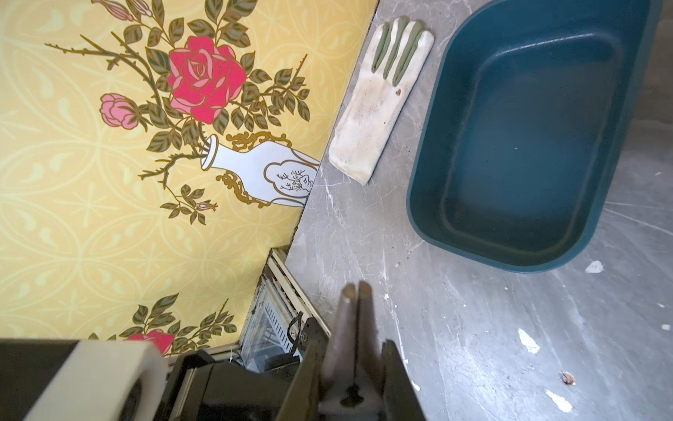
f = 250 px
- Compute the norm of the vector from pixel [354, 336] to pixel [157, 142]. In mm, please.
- About 488 mm
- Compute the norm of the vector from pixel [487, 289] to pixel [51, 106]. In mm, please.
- About 592 mm
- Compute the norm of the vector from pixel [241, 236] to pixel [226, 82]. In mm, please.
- About 293 mm
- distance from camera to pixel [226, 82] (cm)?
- About 44.3 cm
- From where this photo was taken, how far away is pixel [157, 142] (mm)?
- About 426 mm
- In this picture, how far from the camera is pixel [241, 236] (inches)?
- About 22.6 in
